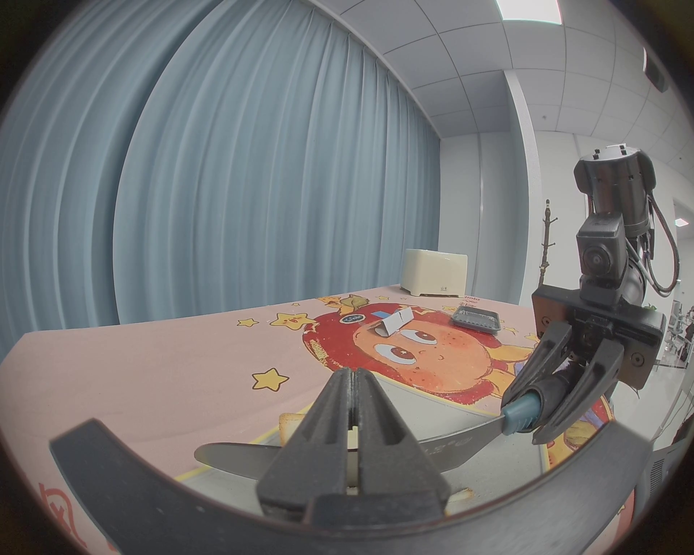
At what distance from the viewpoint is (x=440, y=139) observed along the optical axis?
90.69 inches

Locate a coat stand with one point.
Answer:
(545, 242)

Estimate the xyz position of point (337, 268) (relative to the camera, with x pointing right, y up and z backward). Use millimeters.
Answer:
(-55, 55, -1202)

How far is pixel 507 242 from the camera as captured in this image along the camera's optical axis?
6.470ft

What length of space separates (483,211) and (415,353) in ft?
9.068

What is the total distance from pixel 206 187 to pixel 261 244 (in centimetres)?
35.4

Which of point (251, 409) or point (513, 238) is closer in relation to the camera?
point (251, 409)

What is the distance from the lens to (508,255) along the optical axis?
1972 millimetres

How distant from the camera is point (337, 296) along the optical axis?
1.740 feet

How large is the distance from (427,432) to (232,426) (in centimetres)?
15.5

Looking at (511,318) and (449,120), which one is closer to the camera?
(511,318)

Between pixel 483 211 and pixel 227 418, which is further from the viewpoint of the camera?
pixel 483 211

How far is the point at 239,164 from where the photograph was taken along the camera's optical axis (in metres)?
0.689

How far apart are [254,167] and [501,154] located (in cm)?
298.7

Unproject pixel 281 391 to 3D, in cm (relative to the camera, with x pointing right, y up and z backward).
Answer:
(-6.4, -11.2, -16.3)

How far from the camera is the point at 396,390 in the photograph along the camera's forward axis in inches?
6.73

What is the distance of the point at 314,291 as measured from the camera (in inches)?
43.55

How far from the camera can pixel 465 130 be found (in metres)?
1.960
